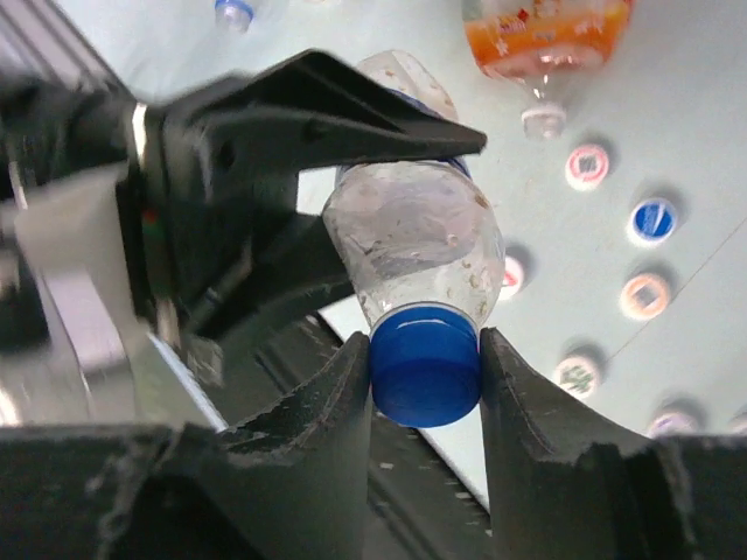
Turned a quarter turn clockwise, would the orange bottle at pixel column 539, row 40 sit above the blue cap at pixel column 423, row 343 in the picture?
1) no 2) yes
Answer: 1) no
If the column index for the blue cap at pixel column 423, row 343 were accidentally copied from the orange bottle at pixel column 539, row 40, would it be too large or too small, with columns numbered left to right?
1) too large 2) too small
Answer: 1) too large
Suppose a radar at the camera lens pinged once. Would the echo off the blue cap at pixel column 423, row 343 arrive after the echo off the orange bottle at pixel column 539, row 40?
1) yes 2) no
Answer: 2) no
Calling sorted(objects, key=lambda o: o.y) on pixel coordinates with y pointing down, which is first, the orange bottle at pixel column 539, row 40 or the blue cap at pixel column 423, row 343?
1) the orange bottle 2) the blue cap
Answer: 1) the orange bottle
